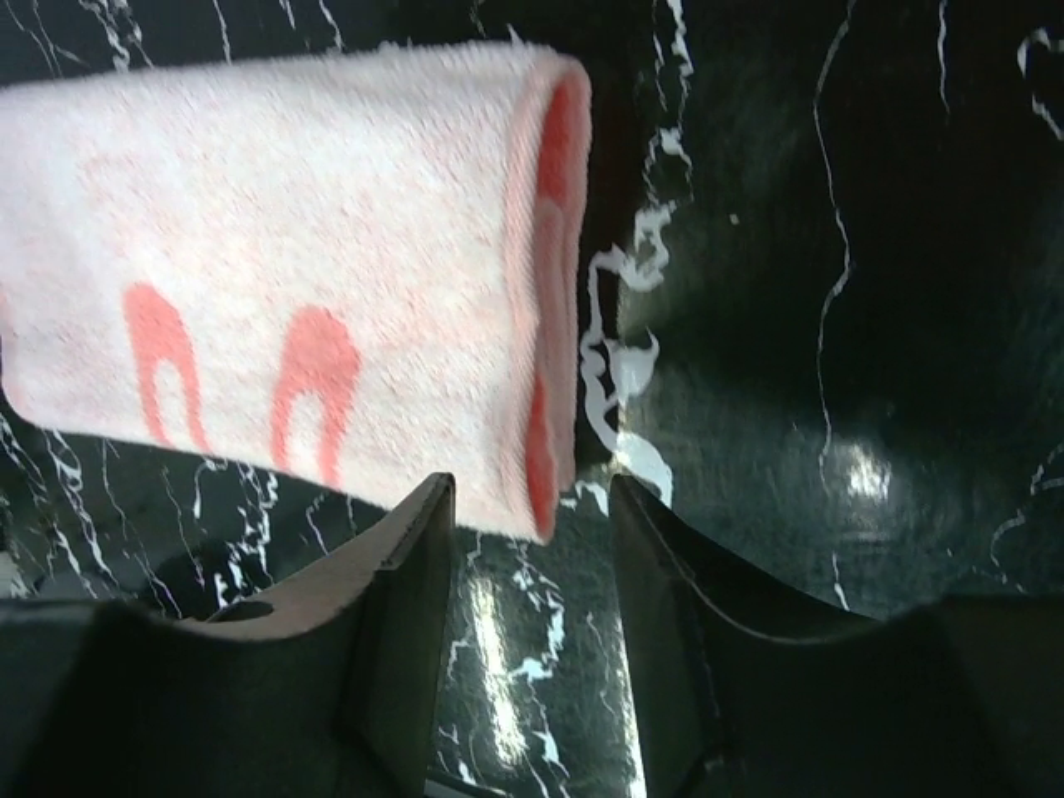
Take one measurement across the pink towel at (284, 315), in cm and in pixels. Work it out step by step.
True size: about 12.9 cm
Endpoints: (277, 469), (297, 59)
Apparent size = sqrt((297 - 277)^2 + (469 - 59)^2) = 410 px
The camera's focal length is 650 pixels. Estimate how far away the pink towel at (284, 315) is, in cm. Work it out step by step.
Depth = focal length * true size / apparent size = 650 * 12.9 / 410 = 20.5 cm
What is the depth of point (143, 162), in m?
0.204
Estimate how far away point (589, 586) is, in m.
0.219
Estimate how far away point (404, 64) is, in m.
0.160
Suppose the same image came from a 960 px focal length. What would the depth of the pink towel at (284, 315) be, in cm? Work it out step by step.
Depth = focal length * true size / apparent size = 960 * 12.9 / 410 = 30.2 cm
